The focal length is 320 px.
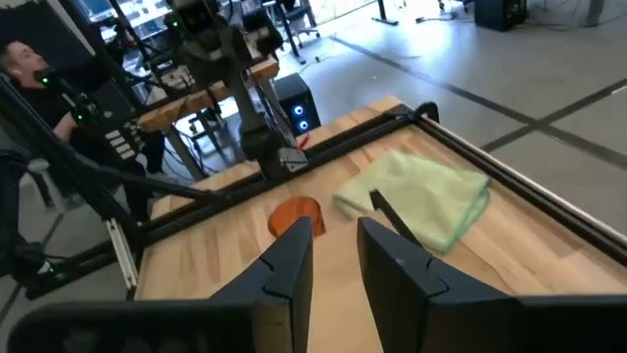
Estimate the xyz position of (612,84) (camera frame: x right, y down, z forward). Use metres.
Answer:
(2.018, -0.620, 2.117)

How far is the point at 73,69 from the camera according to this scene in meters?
2.244

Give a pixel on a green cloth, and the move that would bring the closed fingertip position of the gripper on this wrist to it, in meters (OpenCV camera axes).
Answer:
(416, 200), offset (0.183, 0.025, 0.482)

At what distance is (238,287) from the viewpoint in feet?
0.197

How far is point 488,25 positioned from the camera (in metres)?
3.459

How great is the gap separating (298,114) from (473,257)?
2.113 metres

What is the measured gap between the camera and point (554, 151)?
72.24 inches

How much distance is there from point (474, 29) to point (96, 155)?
3866mm

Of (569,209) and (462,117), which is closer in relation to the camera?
(569,209)

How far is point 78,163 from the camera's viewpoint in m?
0.638

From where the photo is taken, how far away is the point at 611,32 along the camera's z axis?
2.600 metres

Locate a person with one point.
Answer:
(15, 59)

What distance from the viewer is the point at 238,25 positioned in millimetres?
429

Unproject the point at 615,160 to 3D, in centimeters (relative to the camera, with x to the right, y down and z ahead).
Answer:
(160.1, -8.9, 166.1)

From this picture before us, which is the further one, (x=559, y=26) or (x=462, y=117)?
(x=559, y=26)

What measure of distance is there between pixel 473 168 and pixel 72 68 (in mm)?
2720

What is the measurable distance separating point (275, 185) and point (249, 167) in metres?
0.138

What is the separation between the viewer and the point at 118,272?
0.778 m
